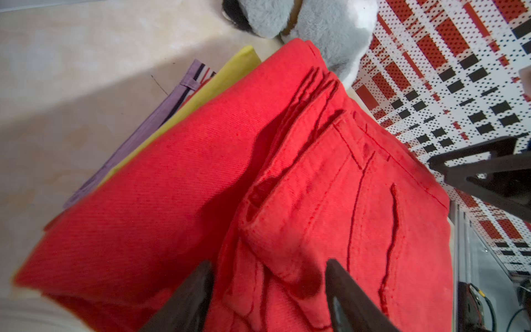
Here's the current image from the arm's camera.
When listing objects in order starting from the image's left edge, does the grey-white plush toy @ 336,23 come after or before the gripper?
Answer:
after
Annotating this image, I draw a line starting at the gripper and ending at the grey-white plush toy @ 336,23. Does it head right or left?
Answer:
right
